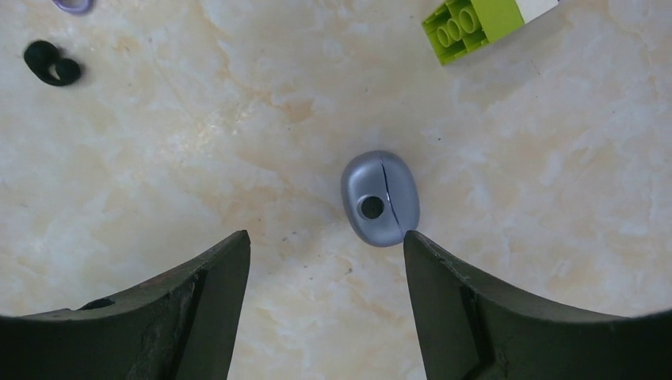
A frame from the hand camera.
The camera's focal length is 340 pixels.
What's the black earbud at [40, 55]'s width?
I'd put it at 0.7 in.
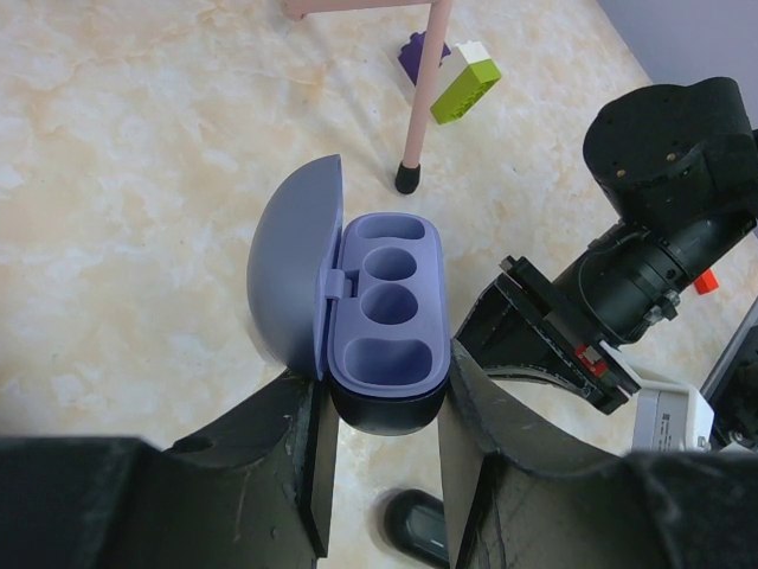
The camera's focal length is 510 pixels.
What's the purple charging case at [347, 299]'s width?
I'd put it at 2.1 in.
